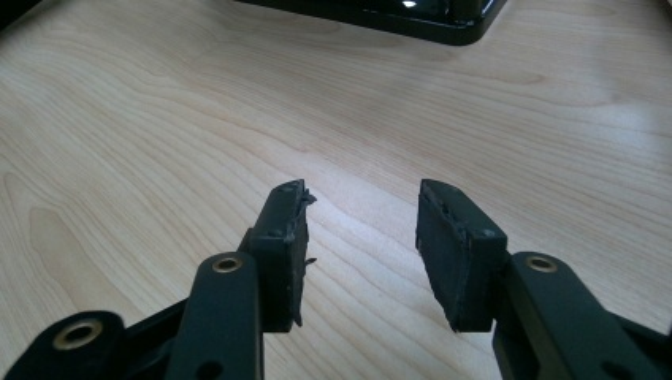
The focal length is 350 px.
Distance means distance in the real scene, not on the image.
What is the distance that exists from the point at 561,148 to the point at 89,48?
39.7 cm

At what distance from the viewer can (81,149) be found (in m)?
0.249

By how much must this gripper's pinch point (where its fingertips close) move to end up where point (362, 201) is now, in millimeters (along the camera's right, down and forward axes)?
(4, -1, 54)

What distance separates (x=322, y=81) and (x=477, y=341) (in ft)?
0.541

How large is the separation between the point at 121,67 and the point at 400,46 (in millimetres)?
238

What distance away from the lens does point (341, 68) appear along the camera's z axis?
218mm

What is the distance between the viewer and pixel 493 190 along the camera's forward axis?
152 millimetres

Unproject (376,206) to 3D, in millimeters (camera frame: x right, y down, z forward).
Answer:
(19, 8, 163)

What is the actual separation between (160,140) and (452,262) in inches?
8.50

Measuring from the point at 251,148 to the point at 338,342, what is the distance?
0.395 feet

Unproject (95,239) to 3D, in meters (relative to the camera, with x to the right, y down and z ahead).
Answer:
(-0.141, 0.030, 0.201)

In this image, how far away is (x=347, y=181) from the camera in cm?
17.5

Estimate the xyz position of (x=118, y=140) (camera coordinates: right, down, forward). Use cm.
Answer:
(-15.4, -3.5, 24.4)

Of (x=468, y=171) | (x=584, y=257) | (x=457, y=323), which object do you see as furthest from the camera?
(x=468, y=171)

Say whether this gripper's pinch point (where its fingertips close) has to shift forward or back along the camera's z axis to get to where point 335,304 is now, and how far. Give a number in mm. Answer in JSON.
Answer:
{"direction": "forward", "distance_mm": 33}

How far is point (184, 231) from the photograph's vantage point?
0.187 m

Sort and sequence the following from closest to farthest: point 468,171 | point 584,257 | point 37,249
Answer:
1. point 584,257
2. point 468,171
3. point 37,249

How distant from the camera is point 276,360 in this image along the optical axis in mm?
141

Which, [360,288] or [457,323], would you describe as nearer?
[457,323]

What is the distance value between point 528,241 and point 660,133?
7.5 cm

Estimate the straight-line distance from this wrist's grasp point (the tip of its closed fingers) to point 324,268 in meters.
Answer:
0.053

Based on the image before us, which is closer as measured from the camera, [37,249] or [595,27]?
[595,27]

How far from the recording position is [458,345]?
0.126 meters

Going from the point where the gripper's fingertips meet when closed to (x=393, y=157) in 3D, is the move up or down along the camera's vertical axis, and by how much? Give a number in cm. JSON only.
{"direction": "up", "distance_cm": 2.3}

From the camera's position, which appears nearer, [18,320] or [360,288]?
[360,288]

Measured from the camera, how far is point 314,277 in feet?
0.505

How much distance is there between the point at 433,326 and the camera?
5.18 inches
